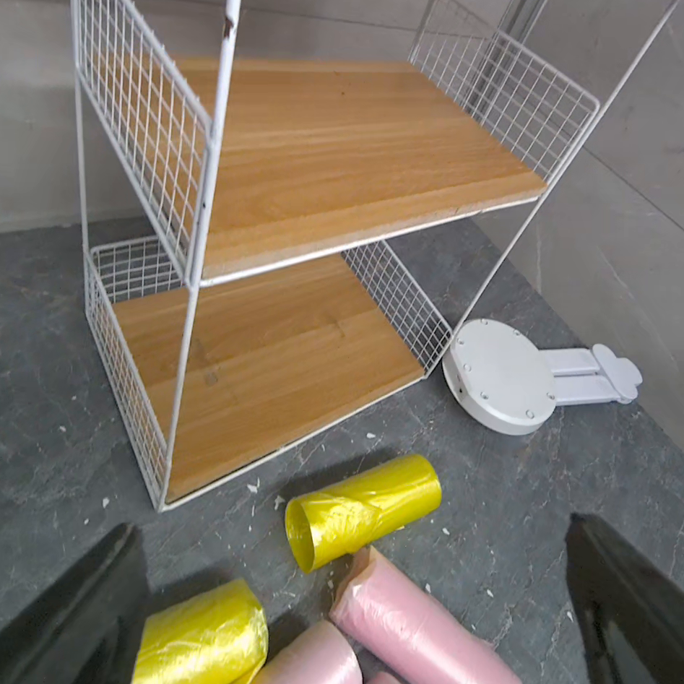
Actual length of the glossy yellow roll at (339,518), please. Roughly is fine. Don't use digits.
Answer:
Thirteen centimetres
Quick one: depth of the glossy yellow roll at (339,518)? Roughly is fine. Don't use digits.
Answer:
Thirty-seven centimetres
